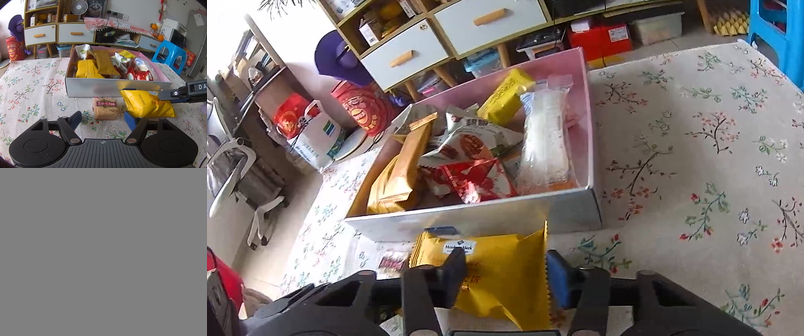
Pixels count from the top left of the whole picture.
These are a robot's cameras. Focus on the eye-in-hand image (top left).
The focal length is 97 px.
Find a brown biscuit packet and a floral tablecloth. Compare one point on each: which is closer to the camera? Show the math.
Brown biscuit packet: at (106, 110), depth ~ 15.0 cm
Floral tablecloth: at (32, 84), depth ~ 18.9 cm
Compare the depths: 15.0 < 18.9
Closer: brown biscuit packet
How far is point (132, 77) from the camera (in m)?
0.206
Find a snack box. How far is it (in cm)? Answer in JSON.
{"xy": [116, 87], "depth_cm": 18.2}
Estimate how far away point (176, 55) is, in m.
0.777
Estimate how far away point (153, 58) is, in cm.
107.8
